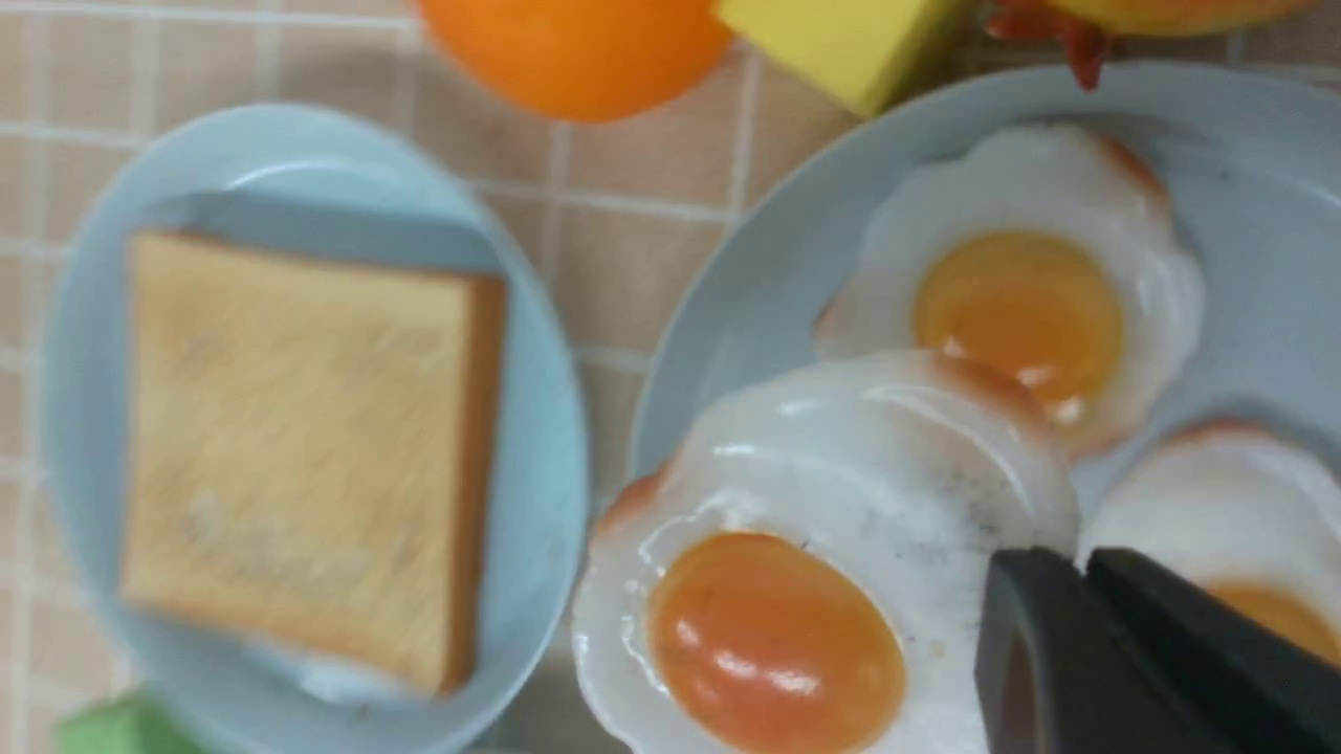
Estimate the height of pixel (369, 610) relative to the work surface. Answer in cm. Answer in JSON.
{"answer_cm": 1.7}

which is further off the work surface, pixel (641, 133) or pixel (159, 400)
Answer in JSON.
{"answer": "pixel (159, 400)"}

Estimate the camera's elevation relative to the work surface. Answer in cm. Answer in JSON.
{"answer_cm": 21.6}

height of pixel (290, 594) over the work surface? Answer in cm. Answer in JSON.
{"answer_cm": 1.8}

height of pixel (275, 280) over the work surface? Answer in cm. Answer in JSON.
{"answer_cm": 1.8}

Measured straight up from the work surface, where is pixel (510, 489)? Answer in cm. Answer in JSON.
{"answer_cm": 0.0}

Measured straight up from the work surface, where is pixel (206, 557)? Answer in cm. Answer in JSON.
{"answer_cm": 1.9}

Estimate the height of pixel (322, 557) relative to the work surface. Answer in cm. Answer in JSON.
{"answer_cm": 1.7}

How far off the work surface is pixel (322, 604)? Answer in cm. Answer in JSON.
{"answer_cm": 1.7}

